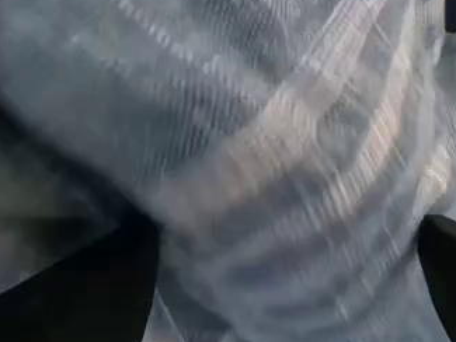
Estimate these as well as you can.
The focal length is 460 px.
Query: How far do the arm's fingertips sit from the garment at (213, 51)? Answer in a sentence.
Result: The Euclidean distance from the gripper fingertips to the garment at (213, 51) is 2 inches.
